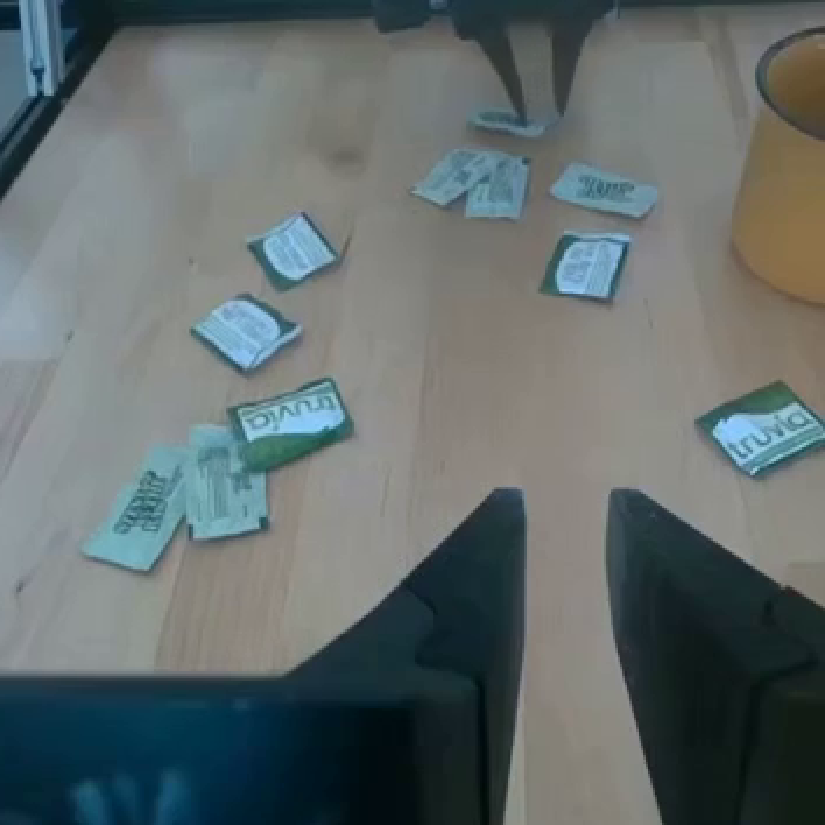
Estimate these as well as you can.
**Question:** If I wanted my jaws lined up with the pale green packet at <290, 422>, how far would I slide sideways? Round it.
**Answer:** 4 inches left

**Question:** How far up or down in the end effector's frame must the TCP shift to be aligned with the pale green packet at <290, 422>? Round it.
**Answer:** 3 inches down

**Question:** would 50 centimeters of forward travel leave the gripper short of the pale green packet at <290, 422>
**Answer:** no

